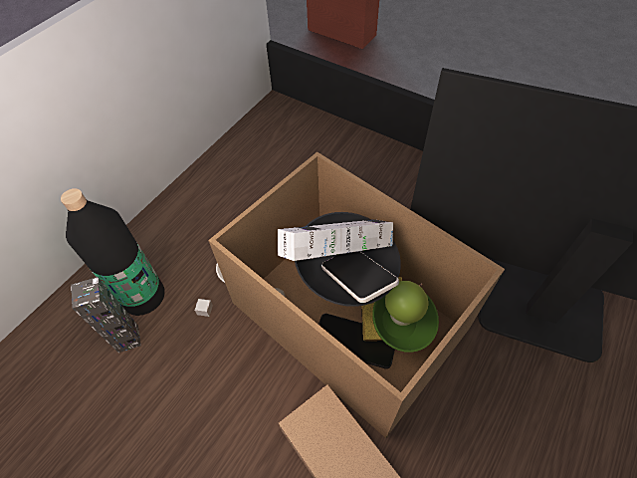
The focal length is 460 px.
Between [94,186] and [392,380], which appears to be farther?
[94,186]

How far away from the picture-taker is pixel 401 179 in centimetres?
109.1

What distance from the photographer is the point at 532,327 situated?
2.827 feet

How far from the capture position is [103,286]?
75.2cm

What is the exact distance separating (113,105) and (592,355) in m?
0.992

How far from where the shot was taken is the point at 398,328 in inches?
32.09

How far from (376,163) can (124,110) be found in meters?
0.570

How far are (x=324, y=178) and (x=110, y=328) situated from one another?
461 mm

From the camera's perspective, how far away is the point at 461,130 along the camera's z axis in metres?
0.633

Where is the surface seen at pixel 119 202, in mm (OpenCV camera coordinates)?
(-426, -78, 989)

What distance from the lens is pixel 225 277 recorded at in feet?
2.690

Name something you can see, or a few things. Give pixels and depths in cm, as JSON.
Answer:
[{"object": "box", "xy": [105, 314], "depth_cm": 75.1}, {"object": "block", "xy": [203, 307], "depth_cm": 88.7}, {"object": "bottle", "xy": [111, 253], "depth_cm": 74.1}]

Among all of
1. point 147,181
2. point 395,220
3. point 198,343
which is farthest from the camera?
point 147,181

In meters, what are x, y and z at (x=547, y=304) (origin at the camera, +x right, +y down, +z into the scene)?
(0.412, 0.117, 0.827)

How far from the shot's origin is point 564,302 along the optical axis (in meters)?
0.804

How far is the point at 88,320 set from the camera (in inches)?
29.45

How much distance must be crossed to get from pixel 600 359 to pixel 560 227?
0.991 feet

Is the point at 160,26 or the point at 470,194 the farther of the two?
the point at 160,26
